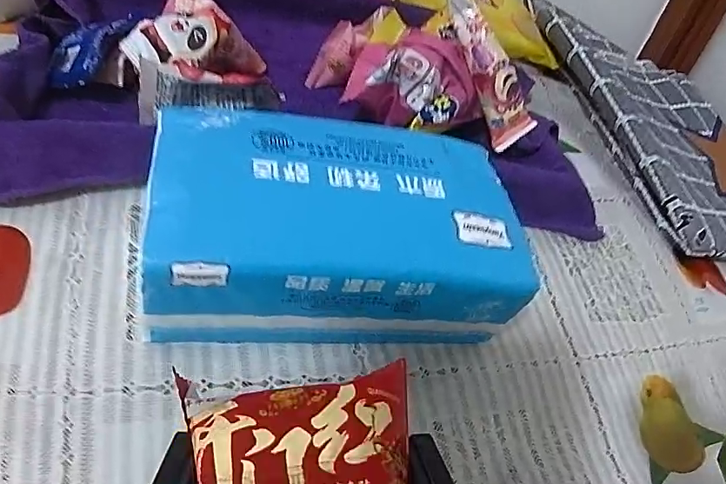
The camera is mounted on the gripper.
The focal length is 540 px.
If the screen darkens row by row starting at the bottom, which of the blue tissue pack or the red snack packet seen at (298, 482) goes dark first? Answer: The red snack packet.
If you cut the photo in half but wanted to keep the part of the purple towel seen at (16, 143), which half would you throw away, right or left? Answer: Right.
